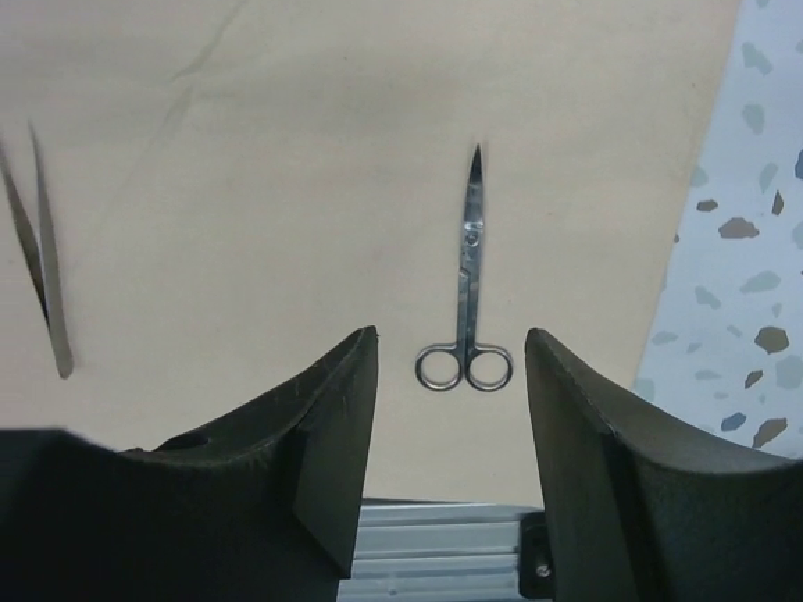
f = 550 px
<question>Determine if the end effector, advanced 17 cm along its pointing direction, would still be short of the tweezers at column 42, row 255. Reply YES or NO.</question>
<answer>NO</answer>
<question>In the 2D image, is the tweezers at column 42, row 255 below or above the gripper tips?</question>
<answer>In the 2D image, the tweezers at column 42, row 255 is above the gripper tips.</answer>
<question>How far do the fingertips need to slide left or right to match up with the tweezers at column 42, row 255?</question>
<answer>Should be 20.1 cm left.</answer>
